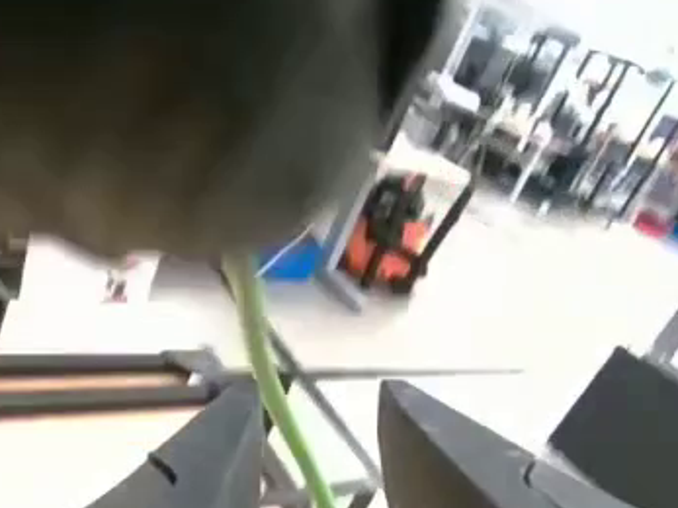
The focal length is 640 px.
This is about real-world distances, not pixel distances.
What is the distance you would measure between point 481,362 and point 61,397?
2660mm

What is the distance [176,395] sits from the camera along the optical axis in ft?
1.96

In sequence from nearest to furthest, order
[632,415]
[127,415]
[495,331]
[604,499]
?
1. [604,499]
2. [127,415]
3. [632,415]
4. [495,331]

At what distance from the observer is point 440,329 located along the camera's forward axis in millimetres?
3152

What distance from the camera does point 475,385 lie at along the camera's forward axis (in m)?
2.78

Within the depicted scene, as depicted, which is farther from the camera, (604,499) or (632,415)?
(632,415)

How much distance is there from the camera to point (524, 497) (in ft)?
0.21

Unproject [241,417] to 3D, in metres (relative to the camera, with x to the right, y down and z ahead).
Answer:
(-0.014, 0.023, 0.085)

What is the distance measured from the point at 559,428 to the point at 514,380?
44.7cm

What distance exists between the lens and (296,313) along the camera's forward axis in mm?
2680

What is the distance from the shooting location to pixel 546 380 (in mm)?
3126

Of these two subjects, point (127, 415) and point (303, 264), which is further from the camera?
point (303, 264)

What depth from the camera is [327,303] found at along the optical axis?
9.511ft

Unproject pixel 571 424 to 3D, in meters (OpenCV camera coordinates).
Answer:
(0.890, 0.667, 2.524)

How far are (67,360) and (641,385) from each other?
88.76 inches

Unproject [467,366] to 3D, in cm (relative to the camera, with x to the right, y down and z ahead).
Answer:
(57.3, 51.4, 291.8)

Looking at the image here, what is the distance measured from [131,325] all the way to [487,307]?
3.19 meters

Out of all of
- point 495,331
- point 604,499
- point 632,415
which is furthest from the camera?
point 495,331

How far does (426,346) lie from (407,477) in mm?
2880

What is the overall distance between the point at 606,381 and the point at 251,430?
102.92 inches

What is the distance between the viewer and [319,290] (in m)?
3.00

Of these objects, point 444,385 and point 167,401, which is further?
point 444,385

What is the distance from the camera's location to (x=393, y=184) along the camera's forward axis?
332.8 centimetres
